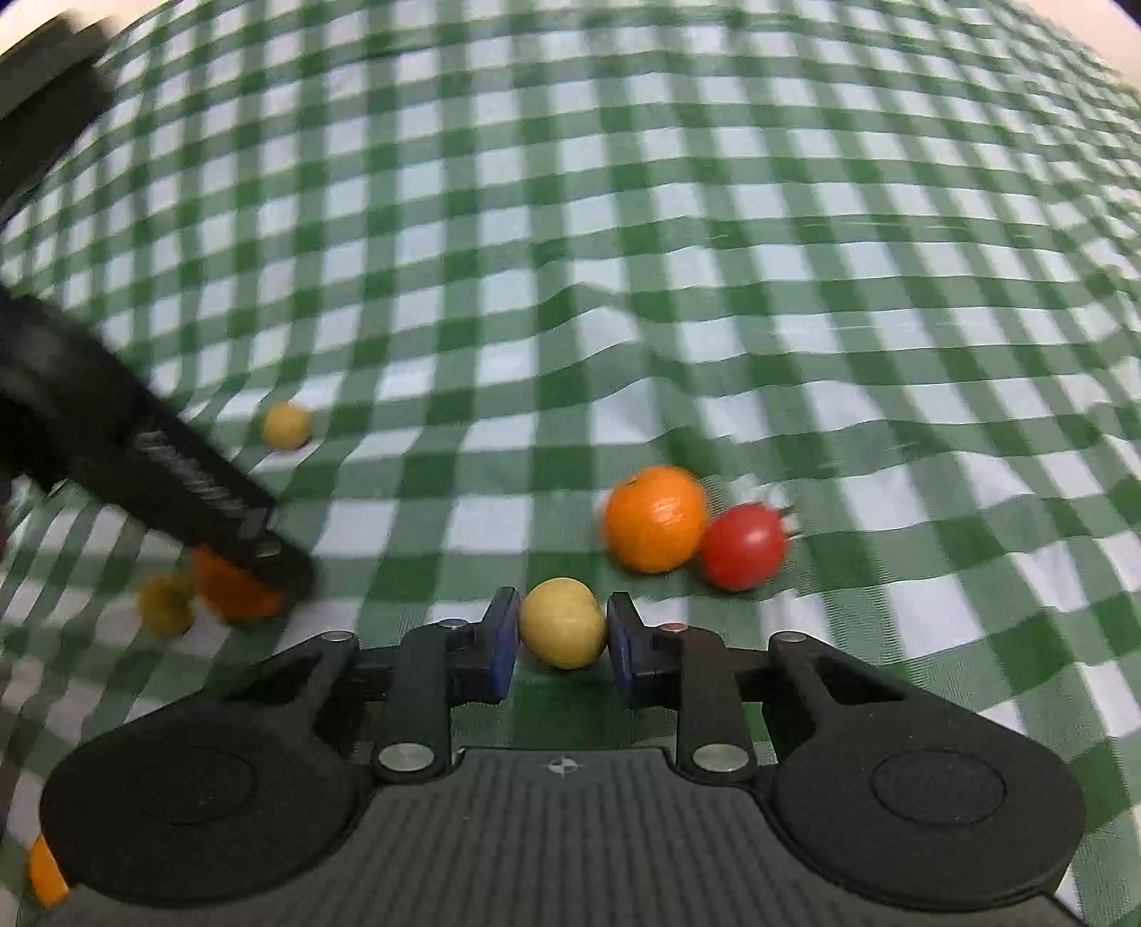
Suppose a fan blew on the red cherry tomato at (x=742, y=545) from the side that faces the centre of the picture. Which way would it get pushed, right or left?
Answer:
Right
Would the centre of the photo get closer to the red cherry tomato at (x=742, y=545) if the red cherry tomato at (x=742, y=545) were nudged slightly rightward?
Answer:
No
